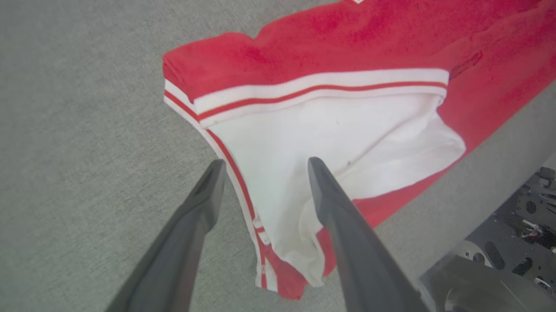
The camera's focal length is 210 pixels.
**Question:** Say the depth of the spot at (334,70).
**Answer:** 5.7 inches

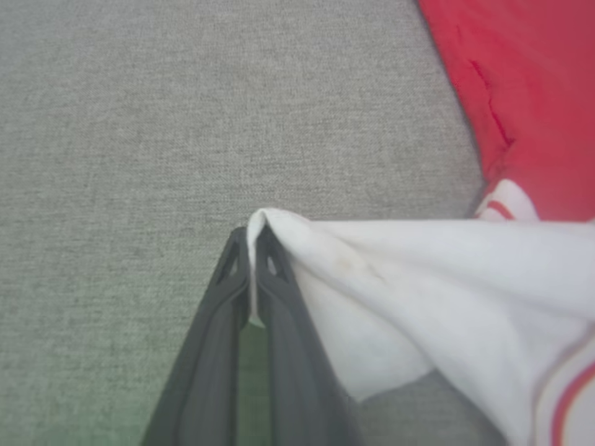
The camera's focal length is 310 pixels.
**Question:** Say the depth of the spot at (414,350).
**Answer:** 3.6 inches

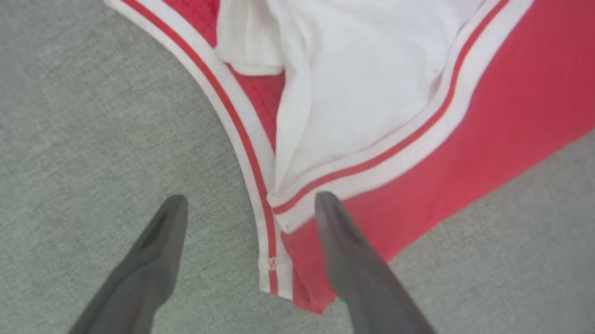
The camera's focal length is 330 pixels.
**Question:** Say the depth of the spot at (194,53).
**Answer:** 5.6 inches

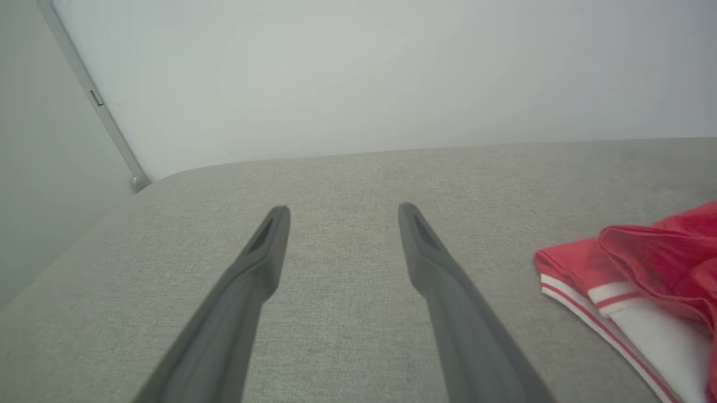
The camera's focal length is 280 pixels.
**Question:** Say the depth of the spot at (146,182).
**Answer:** 30.1 inches

